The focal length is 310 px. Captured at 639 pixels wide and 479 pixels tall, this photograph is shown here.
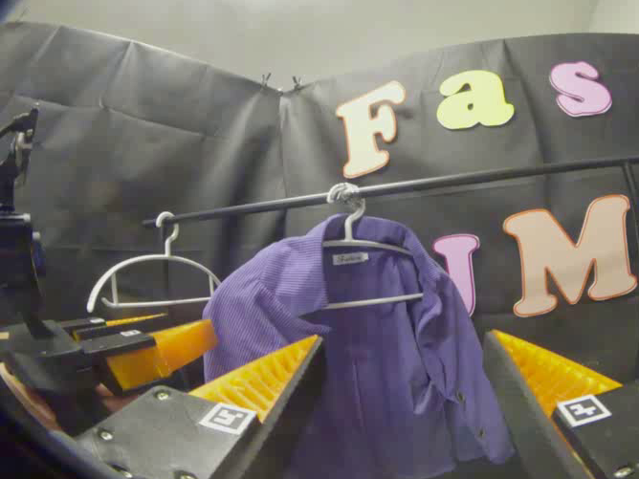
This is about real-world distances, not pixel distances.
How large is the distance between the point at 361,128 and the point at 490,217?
21.35 inches

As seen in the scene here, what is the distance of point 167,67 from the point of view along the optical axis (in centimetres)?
81.4

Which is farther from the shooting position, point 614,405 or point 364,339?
point 364,339

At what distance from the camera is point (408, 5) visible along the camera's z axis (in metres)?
1.084

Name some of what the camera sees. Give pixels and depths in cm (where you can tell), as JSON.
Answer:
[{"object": "black rail", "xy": [455, 181], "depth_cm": 39.1}, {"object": "white hanger", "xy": [354, 227]}]

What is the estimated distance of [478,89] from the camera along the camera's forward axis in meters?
0.739

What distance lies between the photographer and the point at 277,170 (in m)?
1.081

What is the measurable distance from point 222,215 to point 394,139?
62.6 cm

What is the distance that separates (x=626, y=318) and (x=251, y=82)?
1.555 m

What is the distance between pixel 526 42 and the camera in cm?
65.6

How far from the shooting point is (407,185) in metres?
0.414

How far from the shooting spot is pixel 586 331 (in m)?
0.512

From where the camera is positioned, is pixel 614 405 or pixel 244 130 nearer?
pixel 614 405

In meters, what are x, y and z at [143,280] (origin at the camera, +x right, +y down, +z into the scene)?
(-0.484, 0.133, 0.722)

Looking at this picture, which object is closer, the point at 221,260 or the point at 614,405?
the point at 614,405

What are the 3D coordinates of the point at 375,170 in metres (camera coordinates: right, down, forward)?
(0.168, -0.240, 0.903)

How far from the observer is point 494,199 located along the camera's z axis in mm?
682

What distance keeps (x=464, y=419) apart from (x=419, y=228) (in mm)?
576
